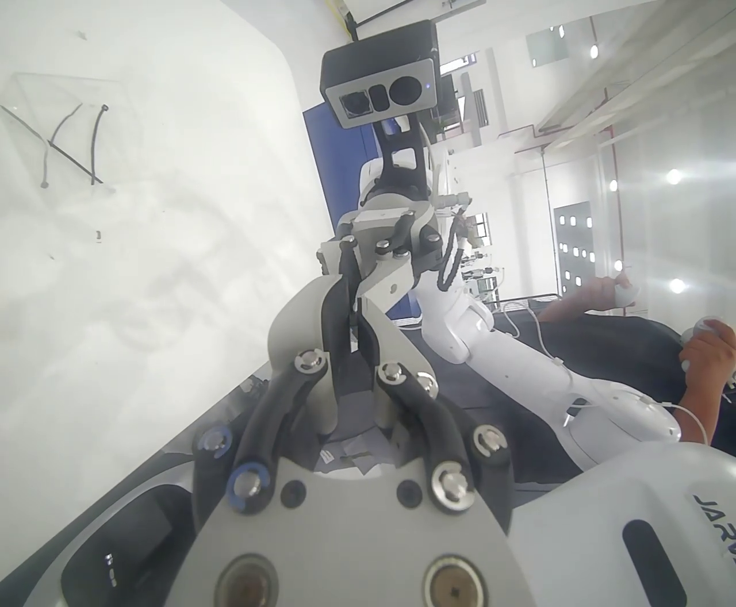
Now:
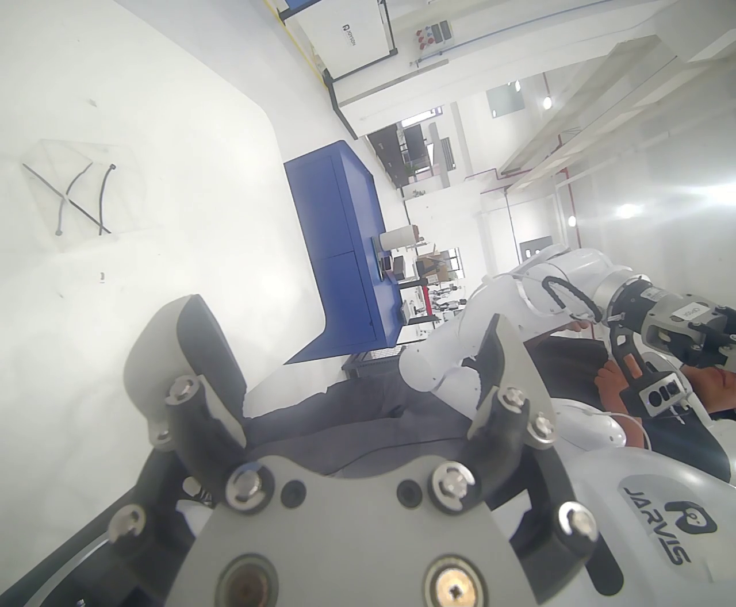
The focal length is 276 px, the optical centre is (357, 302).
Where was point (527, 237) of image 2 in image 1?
[563, 202]
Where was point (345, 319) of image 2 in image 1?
hidden
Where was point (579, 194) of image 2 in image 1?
[624, 156]
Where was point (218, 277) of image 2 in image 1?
[231, 238]
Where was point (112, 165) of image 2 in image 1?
[105, 106]
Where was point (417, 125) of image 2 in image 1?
[448, 75]
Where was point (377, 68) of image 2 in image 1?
[405, 10]
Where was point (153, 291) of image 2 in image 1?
[157, 252]
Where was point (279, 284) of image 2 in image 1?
[297, 247]
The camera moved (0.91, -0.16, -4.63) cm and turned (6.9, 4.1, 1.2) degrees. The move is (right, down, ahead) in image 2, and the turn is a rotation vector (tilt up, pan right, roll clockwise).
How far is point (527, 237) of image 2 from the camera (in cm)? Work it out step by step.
In image 1: (563, 202)
Lens distortion: too large to triangulate
Estimated depth ≈ 661.0 cm
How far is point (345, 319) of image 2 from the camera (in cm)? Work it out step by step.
In image 1: hidden, so can't triangulate
Estimated depth ≈ 85.8 cm
